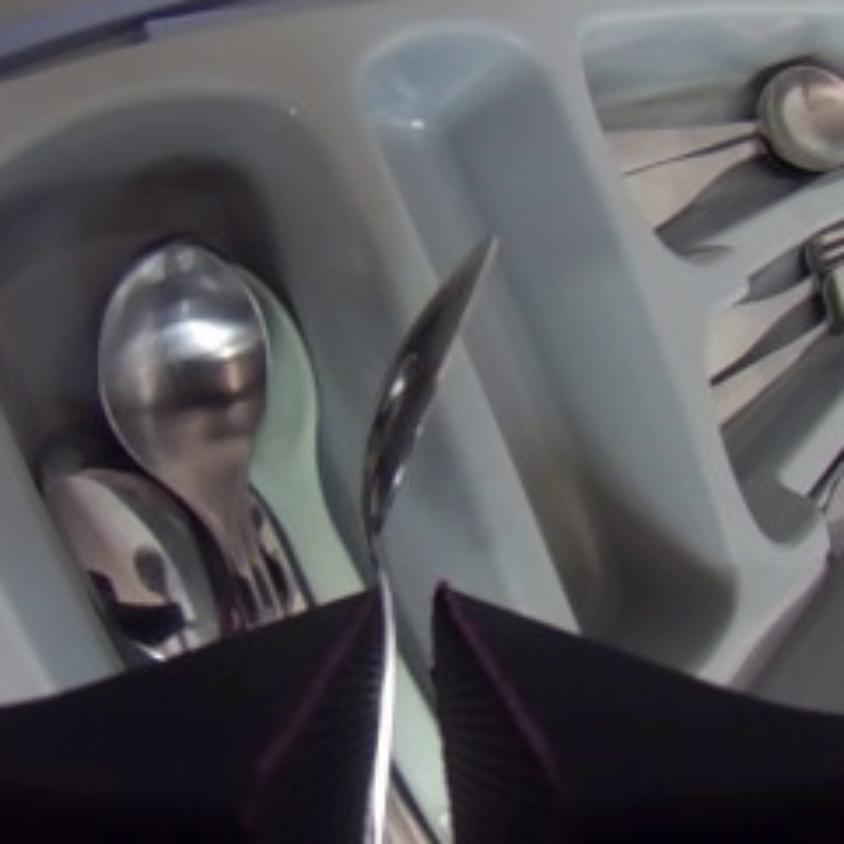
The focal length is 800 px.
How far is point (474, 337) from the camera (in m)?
0.161
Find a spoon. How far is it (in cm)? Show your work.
Position in the image: (183, 320)
Endpoints: (120, 440), (256, 433)
Apparent size = √((256 − 120)² + (440 − 433)²) = 136 px
Physical size ≈ 2.2 cm
Depth = focal length × physical size / apparent size = 800 × 2.2 / 136 = 12.9 cm
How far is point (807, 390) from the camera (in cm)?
24.0
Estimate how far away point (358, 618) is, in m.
0.080
